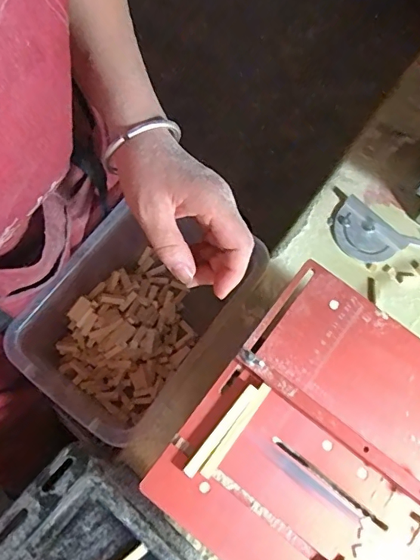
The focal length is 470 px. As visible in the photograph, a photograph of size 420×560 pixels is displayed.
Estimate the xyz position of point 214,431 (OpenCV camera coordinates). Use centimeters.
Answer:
(0.3, 12.0, 37.6)

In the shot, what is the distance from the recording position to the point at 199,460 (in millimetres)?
367

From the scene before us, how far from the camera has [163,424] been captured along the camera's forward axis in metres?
0.49

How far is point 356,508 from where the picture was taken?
0.37 metres

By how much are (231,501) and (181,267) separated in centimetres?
18.3

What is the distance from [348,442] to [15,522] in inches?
12.15

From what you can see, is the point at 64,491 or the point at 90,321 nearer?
the point at 64,491

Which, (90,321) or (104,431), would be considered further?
(90,321)

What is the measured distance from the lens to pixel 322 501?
1.219 ft

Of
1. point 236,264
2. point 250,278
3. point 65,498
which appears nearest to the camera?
point 236,264

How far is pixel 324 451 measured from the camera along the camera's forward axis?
0.38 meters

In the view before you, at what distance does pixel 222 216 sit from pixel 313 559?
0.868ft

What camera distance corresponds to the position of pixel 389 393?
40.0 cm

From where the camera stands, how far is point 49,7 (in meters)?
0.26

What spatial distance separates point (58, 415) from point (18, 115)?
417mm

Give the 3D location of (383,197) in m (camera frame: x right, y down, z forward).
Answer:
(0.212, -0.101, 0.588)

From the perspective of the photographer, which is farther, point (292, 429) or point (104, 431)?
point (104, 431)

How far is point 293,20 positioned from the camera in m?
0.56

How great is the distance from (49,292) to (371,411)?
339 millimetres

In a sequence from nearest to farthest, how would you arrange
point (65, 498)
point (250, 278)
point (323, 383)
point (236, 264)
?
point (236, 264)
point (323, 383)
point (65, 498)
point (250, 278)

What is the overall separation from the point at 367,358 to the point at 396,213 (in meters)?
0.24

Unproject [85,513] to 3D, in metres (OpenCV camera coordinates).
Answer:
(-0.122, 0.227, 0.454)

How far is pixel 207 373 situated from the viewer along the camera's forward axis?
51.0 centimetres
